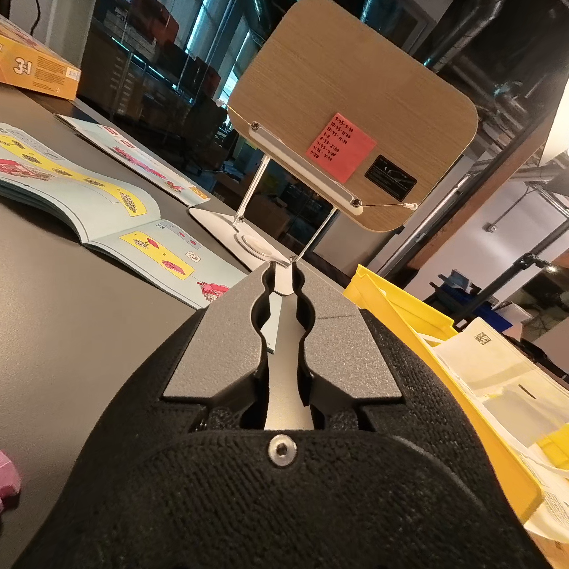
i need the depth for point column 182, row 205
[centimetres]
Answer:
approximately 40.8cm
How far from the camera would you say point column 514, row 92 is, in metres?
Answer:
approximately 2.235m
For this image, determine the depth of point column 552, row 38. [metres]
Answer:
approximately 2.157m
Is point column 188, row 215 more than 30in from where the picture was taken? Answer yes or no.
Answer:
no
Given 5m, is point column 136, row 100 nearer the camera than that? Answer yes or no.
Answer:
yes
